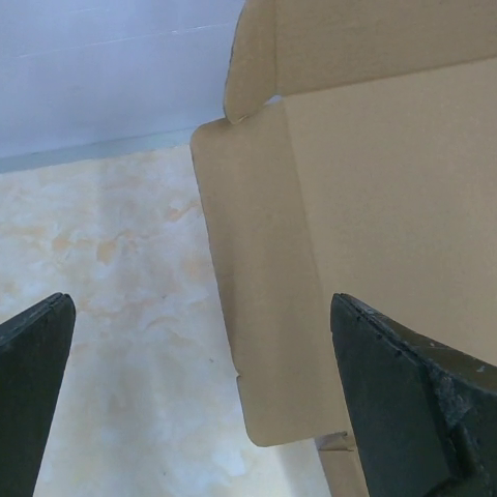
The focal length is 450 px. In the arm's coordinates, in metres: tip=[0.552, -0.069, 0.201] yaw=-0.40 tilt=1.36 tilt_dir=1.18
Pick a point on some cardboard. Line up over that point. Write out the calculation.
Cardboard: at (416, 188)
Spot straight below the gripper: (214, 398)
Offset right in the image ~ 0.112 m
Offset up in the image ~ 0.087 m
Image right, in the arm's axes = (cos(yaw), sin(yaw)) = (cos(-0.40), sin(-0.40)) = (0.921, -0.389)
Image up, in the arm's axes = (-sin(yaw), cos(yaw)) = (0.389, 0.921)
Move = offset right * image right + offset up * image up = 0.112 * (0.921, -0.389) + 0.087 * (0.389, 0.921) = (0.137, 0.037) m
Target = tip + move = (0.552, -0.069) + (0.137, 0.037) = (0.689, -0.032) m
Length of the move = sqrt(0.137**2 + 0.037**2) = 0.142 m
Lined up before moving (within 0.02 m)? 0.142 >= 0.02, so no
